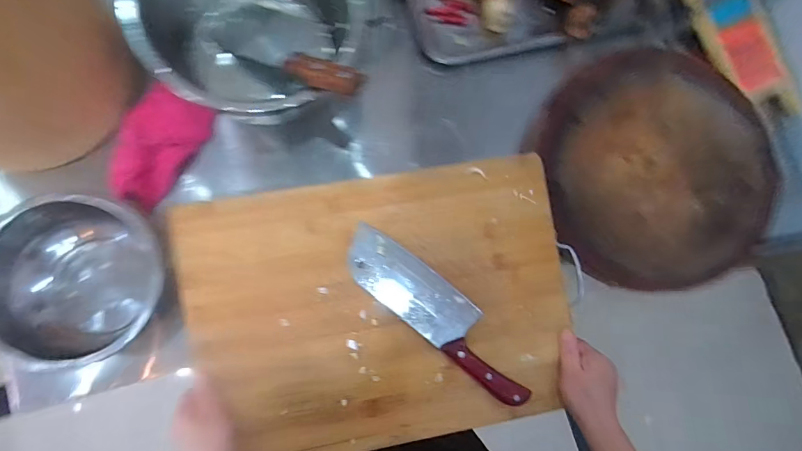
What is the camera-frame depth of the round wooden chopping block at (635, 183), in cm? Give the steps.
Opposite edges: (519, 149), (773, 149)
Physical span across the line of sight: about 37.5 cm
Span in pixels = 773 - 519 = 254 px
Focal length: about 400 px
Depth = focal length * physical span / span in pixels = 400 * 37.5 / 254 = 59.1 cm
